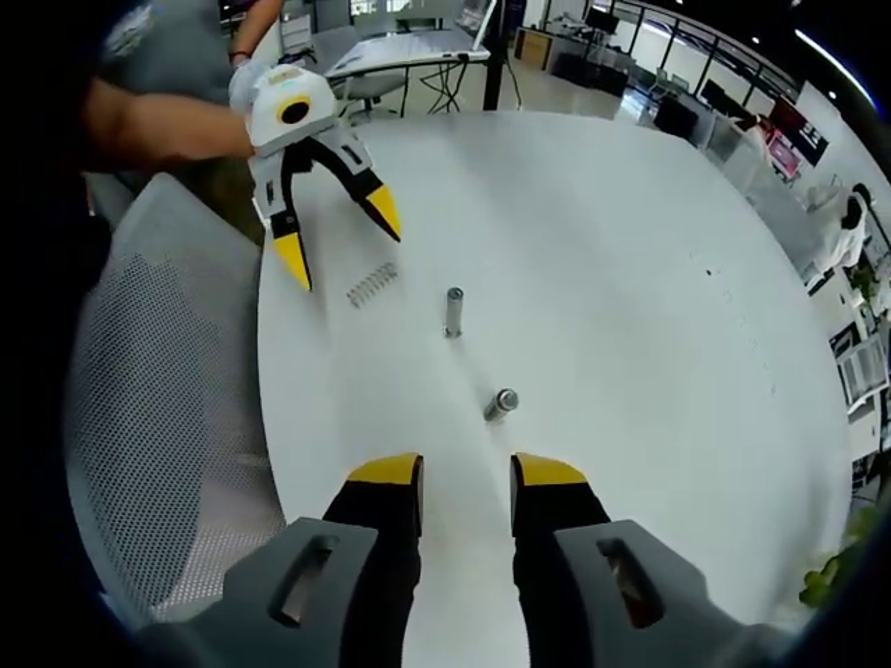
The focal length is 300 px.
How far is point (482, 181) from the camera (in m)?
0.366
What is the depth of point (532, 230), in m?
0.325
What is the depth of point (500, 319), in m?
0.267
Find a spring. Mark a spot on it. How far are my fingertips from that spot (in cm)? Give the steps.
Where the fingertips would meet: pixel (465, 461), depth ≈ 12.5 cm
Spring: pixel (376, 281), depth ≈ 27.9 cm
Ahead = object depth - fingertip depth = 27.9 - 12.5 = 15.4 cm
Right of the fingertips ≈ -8.3 cm
Down from the fingertips ≈ -10.7 cm
Total distance = √(ahead² + right² + down²) = √(15.4² + (-8.3)² + (-10.7)²) = 20.5 cm
